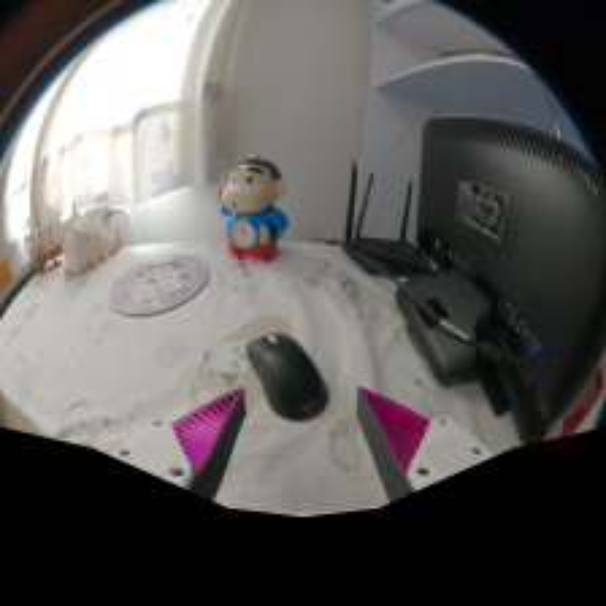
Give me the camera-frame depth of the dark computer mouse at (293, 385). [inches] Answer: About 9.5 inches.
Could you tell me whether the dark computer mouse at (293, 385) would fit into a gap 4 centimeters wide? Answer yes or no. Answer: No
